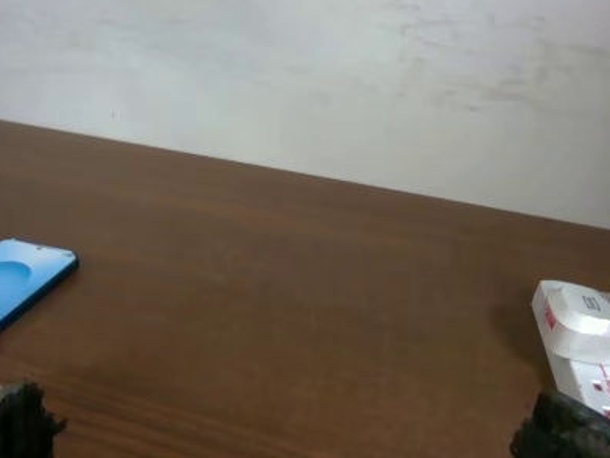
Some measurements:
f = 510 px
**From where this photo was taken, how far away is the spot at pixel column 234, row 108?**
61.5 cm

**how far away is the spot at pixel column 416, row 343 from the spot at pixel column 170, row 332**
18.1 cm

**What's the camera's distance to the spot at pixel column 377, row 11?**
54.2 cm

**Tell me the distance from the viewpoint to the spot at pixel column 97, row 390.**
30.4 cm

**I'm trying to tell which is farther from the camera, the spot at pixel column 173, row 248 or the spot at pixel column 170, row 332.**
The spot at pixel column 173, row 248

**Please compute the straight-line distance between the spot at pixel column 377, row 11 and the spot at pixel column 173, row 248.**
33.1 cm

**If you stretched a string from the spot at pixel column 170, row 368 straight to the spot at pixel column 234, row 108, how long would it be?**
37.3 cm

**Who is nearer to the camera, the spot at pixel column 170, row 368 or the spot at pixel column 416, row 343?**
The spot at pixel column 170, row 368

